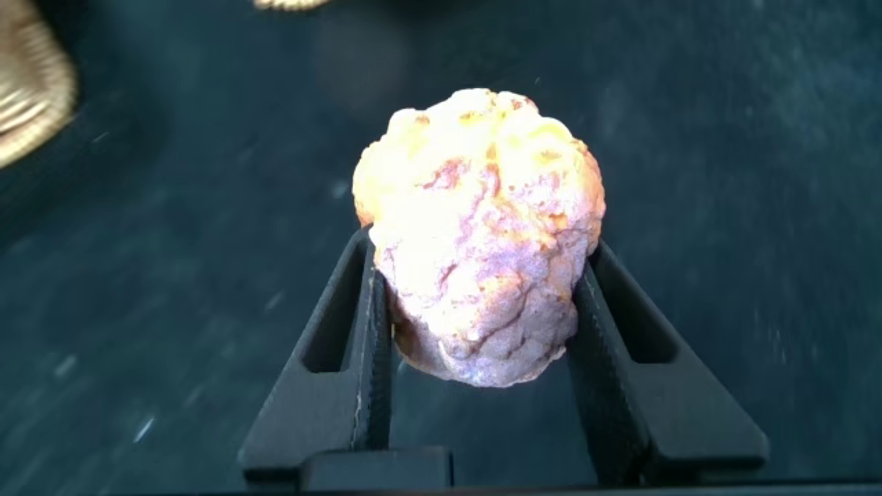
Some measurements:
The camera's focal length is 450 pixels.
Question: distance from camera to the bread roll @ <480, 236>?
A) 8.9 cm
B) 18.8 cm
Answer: A)

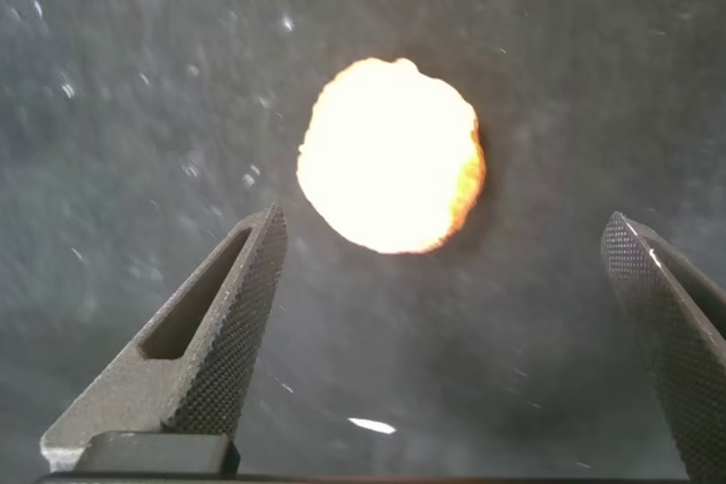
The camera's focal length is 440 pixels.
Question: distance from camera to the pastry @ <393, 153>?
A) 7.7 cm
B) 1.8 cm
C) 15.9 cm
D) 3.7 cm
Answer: C)

